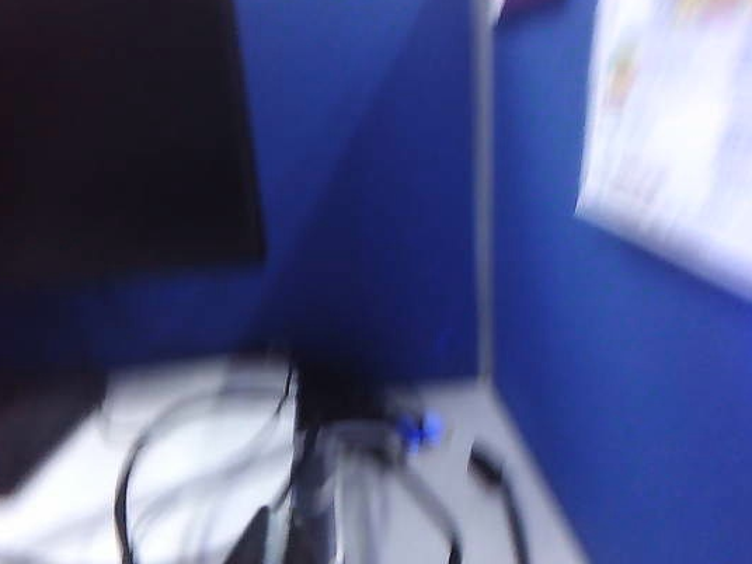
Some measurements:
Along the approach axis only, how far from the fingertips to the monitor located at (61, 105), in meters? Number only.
0.380
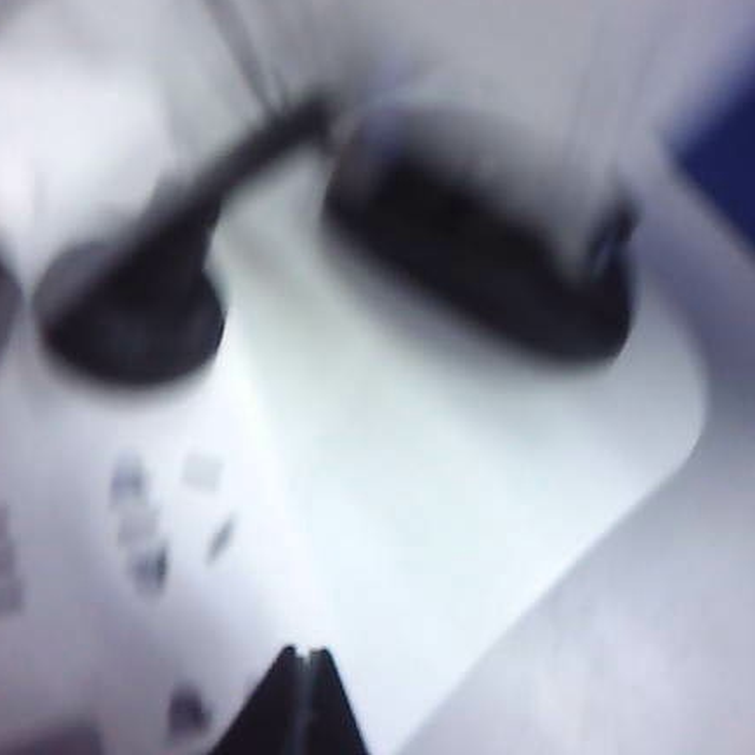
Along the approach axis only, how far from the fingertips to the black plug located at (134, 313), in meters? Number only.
0.073
